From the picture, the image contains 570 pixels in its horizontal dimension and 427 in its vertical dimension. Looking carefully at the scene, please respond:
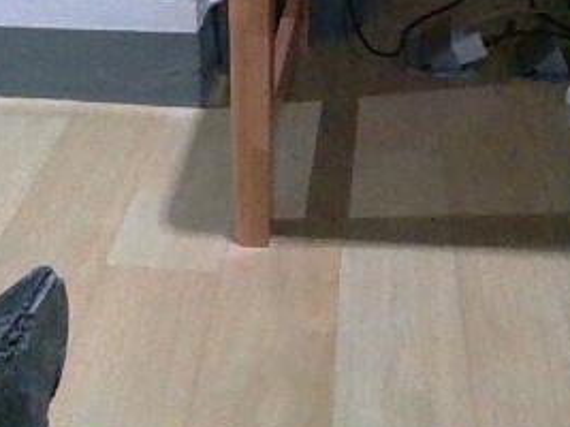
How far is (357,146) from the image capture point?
1.064 m

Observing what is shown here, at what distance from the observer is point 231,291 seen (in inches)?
33.68

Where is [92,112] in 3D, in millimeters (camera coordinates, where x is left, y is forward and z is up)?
(248, 1111, 133)

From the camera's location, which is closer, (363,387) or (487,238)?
(363,387)

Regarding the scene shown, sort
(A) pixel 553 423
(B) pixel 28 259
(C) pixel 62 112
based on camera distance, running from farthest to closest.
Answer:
(C) pixel 62 112 → (B) pixel 28 259 → (A) pixel 553 423

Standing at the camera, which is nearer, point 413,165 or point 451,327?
point 451,327

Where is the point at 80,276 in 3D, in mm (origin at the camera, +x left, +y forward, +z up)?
(205, 876, -61)

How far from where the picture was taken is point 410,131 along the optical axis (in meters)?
1.093

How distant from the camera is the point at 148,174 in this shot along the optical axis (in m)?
1.014

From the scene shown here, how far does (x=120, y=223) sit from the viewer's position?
0.943 meters

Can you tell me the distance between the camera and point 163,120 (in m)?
1.101

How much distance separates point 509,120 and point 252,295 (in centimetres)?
46.9

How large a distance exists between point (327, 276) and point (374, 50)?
506mm

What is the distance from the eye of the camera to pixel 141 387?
2.489 feet

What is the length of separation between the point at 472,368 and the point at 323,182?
312mm

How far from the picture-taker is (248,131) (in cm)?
84.5

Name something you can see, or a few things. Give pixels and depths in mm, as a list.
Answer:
- wooden floor (457, 415): 732 mm

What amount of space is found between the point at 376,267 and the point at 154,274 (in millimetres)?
226
